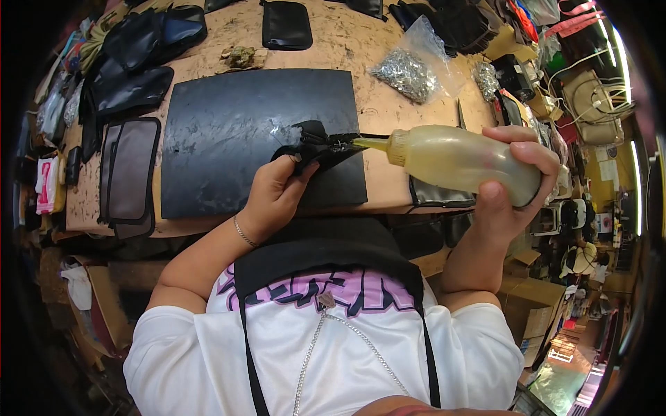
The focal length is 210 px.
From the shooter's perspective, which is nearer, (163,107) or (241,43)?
(163,107)

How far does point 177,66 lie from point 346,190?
522 millimetres

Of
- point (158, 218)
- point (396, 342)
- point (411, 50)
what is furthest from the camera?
point (411, 50)

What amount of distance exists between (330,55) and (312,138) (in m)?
0.428

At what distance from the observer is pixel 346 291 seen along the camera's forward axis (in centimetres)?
22.3

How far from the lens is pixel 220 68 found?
0.351 meters

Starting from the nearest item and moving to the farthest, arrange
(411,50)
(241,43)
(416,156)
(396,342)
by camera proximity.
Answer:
(416,156), (396,342), (241,43), (411,50)

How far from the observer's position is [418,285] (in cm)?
24.6

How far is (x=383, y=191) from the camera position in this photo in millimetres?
441

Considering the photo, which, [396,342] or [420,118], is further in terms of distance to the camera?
[420,118]

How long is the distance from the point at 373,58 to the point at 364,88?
11.1 centimetres

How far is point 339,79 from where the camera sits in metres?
0.402

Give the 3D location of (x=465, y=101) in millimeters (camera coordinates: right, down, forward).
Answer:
(408, -334, 536)

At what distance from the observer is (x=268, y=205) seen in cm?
23.8

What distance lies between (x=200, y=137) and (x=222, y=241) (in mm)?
219

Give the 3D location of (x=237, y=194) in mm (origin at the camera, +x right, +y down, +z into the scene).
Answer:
(-178, -19, 347)

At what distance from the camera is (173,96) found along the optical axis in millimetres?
305

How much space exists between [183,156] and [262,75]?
0.225 m

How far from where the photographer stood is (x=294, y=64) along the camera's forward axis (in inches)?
15.86

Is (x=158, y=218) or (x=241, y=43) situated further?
(x=241, y=43)

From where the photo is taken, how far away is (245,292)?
0.199 meters

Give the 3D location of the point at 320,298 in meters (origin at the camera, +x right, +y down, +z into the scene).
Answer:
(-0.020, 0.101, 0.216)

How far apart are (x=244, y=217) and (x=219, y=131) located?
0.201 metres
